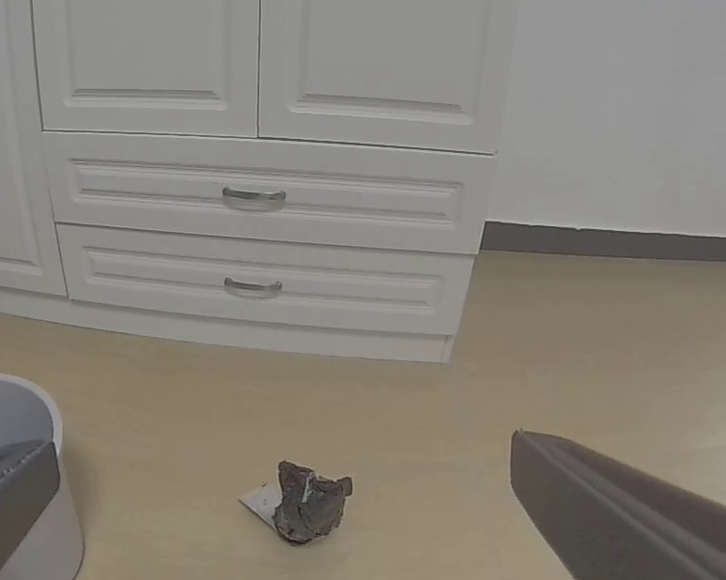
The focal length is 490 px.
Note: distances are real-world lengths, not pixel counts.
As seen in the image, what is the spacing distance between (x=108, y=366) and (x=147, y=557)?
420 millimetres

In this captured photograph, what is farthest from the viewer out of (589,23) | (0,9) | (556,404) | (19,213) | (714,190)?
(714,190)

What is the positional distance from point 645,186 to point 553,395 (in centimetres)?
85.9

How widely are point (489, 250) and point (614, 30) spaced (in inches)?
29.34

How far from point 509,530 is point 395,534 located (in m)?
0.171

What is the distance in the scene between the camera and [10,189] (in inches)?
30.14

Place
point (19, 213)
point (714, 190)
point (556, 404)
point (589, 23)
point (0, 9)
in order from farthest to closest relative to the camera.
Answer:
point (714, 190), point (589, 23), point (556, 404), point (19, 213), point (0, 9)

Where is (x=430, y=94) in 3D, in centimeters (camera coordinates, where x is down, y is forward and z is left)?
(-30.1, 72.6, -11.3)

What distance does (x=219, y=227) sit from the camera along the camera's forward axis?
2.712ft

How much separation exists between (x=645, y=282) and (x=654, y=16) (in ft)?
2.544

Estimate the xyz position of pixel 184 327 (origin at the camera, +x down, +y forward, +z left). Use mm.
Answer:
(83, 953, 358)

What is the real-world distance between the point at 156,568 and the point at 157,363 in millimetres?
429

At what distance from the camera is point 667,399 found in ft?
3.238

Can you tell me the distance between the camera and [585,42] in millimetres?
1207

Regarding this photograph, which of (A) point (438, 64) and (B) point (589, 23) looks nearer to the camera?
(A) point (438, 64)

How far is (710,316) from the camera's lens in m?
1.289

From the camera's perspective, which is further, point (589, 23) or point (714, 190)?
point (714, 190)

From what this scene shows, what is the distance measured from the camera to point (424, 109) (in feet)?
2.423

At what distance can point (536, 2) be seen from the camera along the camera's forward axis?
3.763 ft

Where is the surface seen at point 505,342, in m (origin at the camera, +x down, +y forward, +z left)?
(0.121, 1.119, -0.325)

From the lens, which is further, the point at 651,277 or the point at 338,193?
the point at 651,277

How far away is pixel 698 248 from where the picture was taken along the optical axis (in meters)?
1.559

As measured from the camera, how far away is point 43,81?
66.2cm
